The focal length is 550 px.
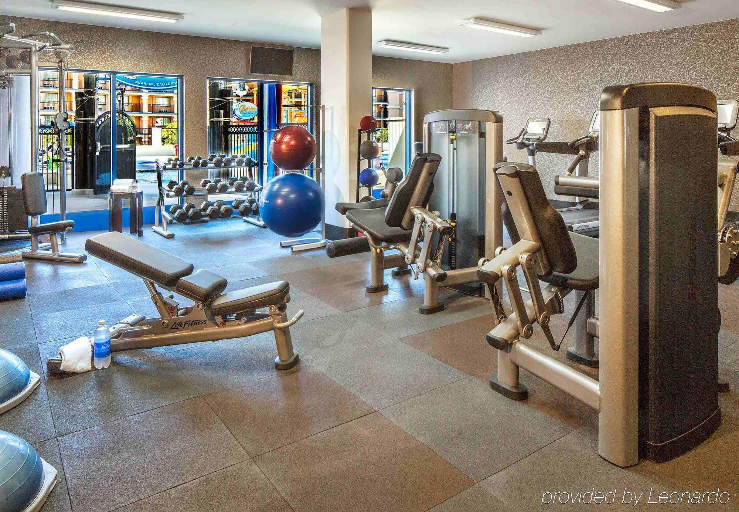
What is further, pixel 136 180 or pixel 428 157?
pixel 136 180

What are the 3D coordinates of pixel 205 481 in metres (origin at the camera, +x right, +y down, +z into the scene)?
(-0.52, 0.71, 1.75)

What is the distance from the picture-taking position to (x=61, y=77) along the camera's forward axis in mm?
5520

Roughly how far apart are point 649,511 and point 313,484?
3.24ft

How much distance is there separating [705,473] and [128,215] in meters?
7.15

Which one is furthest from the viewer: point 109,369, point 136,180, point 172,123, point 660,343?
point 172,123

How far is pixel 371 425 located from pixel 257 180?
24.1 feet

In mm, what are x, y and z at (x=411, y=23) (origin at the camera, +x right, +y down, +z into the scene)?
(502, -2789, 6645)

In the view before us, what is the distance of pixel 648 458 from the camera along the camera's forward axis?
71.5 inches

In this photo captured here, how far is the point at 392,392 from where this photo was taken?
2.39m

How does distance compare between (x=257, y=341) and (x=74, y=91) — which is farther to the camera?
(x=74, y=91)

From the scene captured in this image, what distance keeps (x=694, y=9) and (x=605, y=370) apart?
589cm

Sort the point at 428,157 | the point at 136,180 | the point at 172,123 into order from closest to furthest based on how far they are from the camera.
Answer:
the point at 428,157
the point at 136,180
the point at 172,123

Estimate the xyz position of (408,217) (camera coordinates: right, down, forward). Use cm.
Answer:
(25, -25, 360)

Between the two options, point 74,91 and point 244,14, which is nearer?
point 244,14

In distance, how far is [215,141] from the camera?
8.21 metres

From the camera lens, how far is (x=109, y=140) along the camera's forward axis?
7555mm

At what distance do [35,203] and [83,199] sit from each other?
281 cm

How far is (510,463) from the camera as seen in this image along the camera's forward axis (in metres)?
1.84

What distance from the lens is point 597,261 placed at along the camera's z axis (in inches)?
89.8

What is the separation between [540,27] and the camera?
22.7 feet

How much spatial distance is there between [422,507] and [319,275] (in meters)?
3.06

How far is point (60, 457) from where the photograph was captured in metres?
1.89
